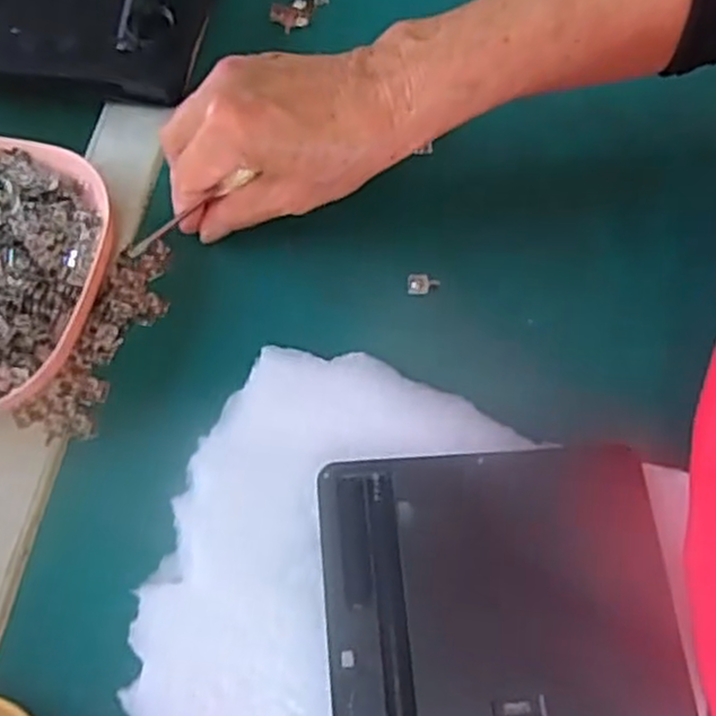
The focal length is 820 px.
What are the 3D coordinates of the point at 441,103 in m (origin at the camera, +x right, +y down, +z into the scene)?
(0.034, -0.106, 0.337)

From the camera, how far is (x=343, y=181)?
35.2cm

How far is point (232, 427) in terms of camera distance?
356mm

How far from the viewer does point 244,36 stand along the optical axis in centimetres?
47.7

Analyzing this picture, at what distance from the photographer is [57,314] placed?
374 mm

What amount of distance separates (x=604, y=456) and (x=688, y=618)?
0.227 feet

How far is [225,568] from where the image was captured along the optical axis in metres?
0.336

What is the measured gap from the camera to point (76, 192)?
397mm

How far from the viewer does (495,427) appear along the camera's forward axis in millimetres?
356

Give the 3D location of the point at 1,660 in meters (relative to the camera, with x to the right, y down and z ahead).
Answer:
(-0.141, 0.119, 0.334)

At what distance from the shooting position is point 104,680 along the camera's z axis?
328 mm

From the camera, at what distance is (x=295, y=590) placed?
0.335 m

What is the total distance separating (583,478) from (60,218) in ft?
0.868

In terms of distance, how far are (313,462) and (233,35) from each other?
0.269 metres

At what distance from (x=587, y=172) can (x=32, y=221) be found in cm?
27.6

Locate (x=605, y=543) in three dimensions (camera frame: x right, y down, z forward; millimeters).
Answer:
(100, 74, 336)

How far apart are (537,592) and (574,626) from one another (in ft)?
0.061

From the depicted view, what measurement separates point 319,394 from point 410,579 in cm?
8.8
